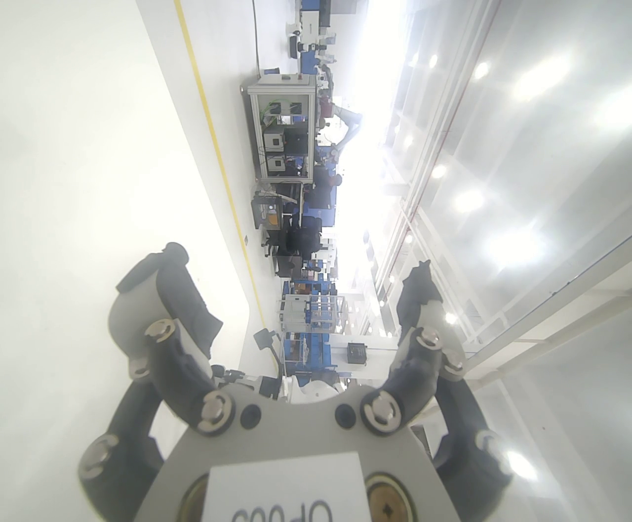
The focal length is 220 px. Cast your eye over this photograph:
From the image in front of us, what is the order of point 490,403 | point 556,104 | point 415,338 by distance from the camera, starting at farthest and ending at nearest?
point 490,403 → point 556,104 → point 415,338

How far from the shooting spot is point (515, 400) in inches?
148.47

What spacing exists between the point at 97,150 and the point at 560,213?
418.8 cm

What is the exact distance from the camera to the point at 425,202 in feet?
18.208

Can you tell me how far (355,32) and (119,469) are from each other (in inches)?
302.29

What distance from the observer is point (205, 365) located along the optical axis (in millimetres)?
84

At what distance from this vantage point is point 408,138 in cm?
582.2

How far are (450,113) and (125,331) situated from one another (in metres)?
6.319

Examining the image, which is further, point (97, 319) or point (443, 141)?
point (443, 141)

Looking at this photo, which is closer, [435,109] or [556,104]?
[556,104]

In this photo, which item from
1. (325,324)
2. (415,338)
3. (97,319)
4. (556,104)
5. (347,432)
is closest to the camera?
(347,432)

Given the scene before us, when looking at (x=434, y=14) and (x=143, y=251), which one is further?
(x=434, y=14)

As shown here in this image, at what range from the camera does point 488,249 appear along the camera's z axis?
386.0cm

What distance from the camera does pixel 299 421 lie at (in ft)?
0.211

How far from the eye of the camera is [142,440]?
0.075 metres

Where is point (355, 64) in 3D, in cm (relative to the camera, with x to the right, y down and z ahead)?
(127.3, -483.0, 545.4)

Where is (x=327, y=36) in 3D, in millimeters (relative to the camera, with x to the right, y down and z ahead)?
(556, -5314, 5267)

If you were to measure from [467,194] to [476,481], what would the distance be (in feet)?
17.862

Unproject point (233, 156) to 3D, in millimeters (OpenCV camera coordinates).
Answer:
(-774, -1127, 2413)

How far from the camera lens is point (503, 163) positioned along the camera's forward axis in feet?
11.883

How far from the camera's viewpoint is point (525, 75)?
3.165m

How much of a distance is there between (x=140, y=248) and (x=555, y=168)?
4.377 meters

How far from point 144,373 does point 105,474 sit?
1.06 inches
